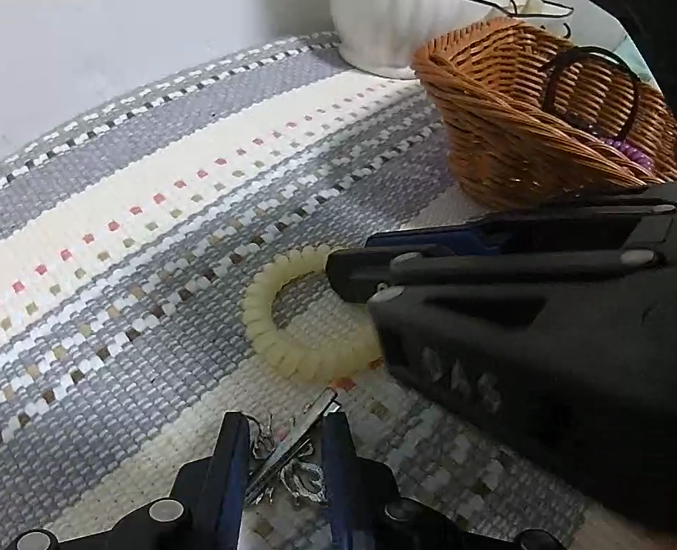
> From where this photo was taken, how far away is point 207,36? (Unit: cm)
26.5 centimetres
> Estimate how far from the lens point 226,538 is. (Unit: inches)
2.8 inches
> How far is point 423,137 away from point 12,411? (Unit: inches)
9.6 inches
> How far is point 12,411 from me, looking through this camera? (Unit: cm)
11.7 centimetres
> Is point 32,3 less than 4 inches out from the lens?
No
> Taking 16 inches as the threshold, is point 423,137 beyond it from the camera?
No
